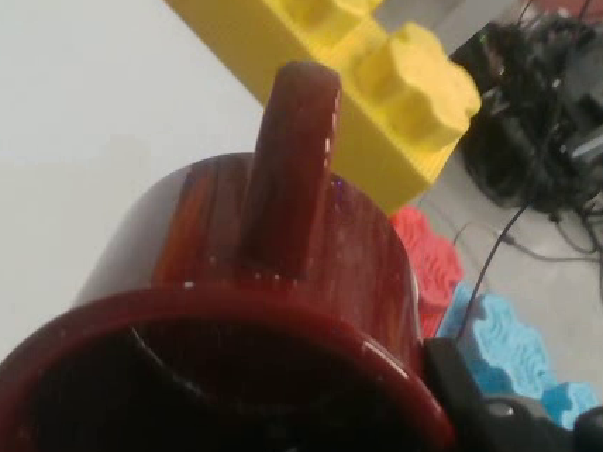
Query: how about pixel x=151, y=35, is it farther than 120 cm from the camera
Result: no
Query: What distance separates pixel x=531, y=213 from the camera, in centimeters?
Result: about 198.2 cm
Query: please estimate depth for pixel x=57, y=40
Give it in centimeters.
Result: about 46.3 cm
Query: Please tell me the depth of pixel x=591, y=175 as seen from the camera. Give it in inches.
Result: about 73.7 in
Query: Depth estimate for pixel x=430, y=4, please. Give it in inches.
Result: about 87.1 in
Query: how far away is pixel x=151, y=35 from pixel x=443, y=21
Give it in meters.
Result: about 0.824 m
